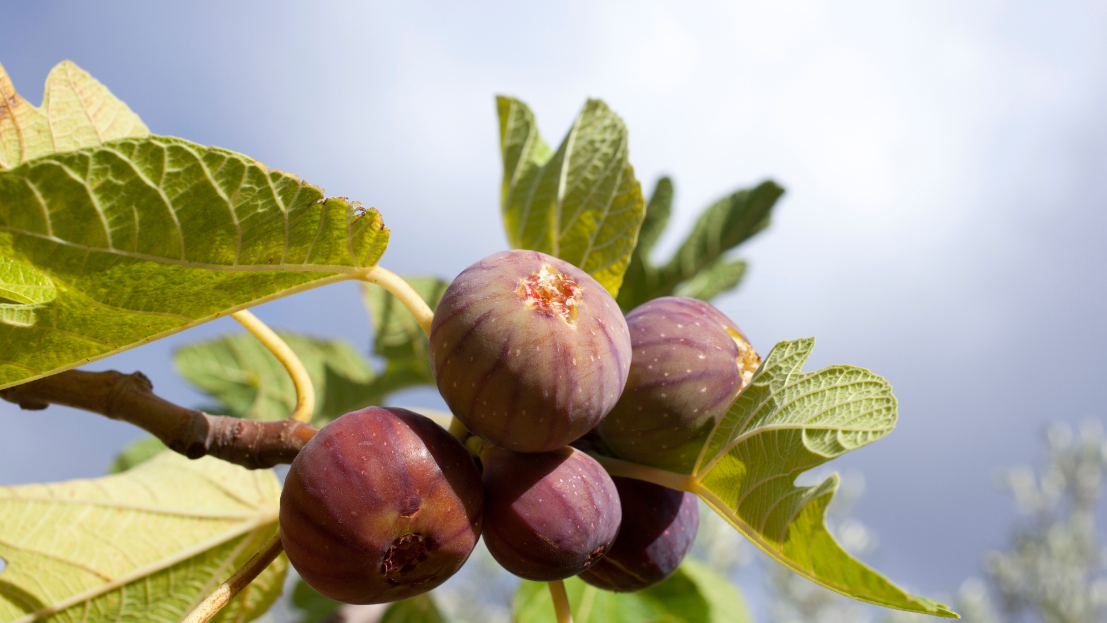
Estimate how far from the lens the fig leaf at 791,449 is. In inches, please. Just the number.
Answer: 9.2
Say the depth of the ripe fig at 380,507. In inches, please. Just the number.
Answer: 7.7
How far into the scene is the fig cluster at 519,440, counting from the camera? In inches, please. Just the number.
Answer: 8.3
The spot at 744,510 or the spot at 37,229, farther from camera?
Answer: spot at 744,510
